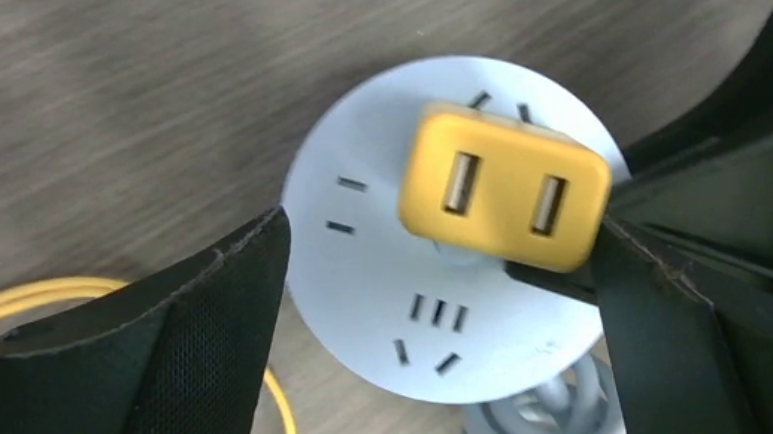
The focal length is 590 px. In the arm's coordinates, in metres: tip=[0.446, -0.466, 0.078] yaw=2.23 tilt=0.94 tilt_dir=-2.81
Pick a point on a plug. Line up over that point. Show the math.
Plug: pixel (502, 187)
Going straight down, the gripper lands at: (381, 205)
Offset right in the picture ≈ -0.004 m
Offset up in the picture ≈ 0.012 m
Picture right, in the arm's axes = (cos(yaw), sin(yaw)) = (cos(2.23), sin(2.23)) = (-0.612, 0.790)
Picture up, in the arm's axes = (-sin(yaw), cos(yaw)) = (-0.790, -0.612)
Move = offset right × picture right + offset up × picture up = -0.004 × (-0.612, 0.790) + 0.012 × (-0.790, -0.612) = (-0.007, -0.011) m
Goal = tip + move = (0.446, -0.466) + (-0.007, -0.011) = (0.439, -0.477) m
Distance to move = √((-0.007)² + (-0.011)²) = 0.013 m
Lined up already (within 0.02 m)? 0.013 < 0.02, so yes
